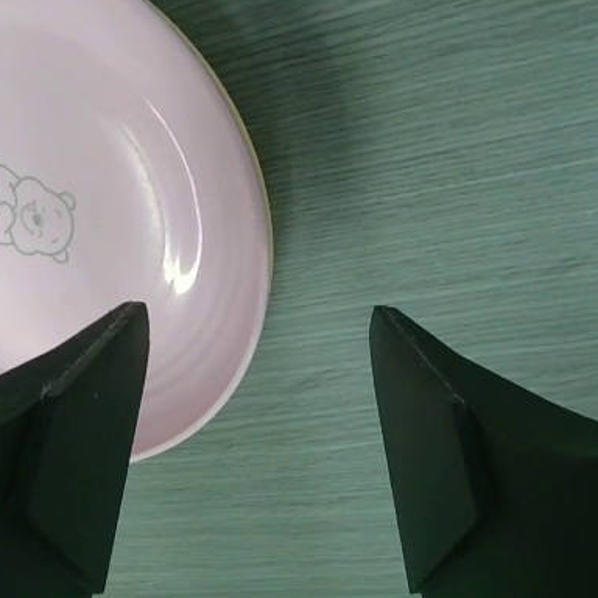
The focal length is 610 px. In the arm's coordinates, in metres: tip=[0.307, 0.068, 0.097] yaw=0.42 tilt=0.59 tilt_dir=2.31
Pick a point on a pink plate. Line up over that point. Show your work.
Pink plate: pixel (7, 156)
Spot straight below the gripper: (304, 224)
Gap right in the picture ~ -0.109 m
Gap up in the picture ~ 0.023 m
Picture right, in the arm's axes = (cos(yaw), sin(yaw)) = (cos(0.42), sin(0.42)) = (0.913, 0.408)
Picture up, in the arm's axes = (-sin(yaw), cos(yaw)) = (-0.408, 0.913)
Move = gap right * picture right + gap up * picture up = -0.109 * (0.913, 0.408) + 0.023 * (-0.408, 0.913) = (-0.109, -0.023) m
Goal = tip + move = (0.307, 0.068) + (-0.109, -0.023) = (0.198, 0.045) m
Distance to move = sqrt((-0.109)**2 + (-0.023)**2) = 0.111 m
Already lined up (within 0.02 m)? 0.111 >= 0.02, so no
